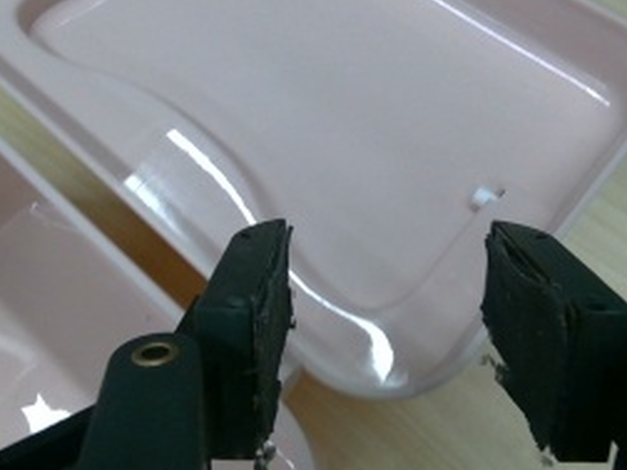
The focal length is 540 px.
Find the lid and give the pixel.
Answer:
(334, 90)

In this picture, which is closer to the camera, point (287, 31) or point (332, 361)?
point (332, 361)

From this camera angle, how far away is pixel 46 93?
17.7cm

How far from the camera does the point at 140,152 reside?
0.168 metres

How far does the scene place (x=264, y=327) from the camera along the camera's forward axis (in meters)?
0.077

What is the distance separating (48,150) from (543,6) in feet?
0.826

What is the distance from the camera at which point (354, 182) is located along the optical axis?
171mm

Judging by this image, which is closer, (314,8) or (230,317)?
(230,317)

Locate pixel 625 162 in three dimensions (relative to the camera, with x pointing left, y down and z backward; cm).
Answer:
(-15.9, -3.7, -26.6)

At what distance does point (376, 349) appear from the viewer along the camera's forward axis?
0.134 m

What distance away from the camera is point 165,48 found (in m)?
0.196

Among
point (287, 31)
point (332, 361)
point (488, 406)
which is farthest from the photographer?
point (488, 406)

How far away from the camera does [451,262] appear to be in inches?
5.96

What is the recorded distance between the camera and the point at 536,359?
7.9 cm

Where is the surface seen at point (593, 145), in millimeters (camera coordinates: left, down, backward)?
(-94, -30, -176)

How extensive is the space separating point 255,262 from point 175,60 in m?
0.133

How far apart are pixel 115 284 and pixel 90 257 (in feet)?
0.066
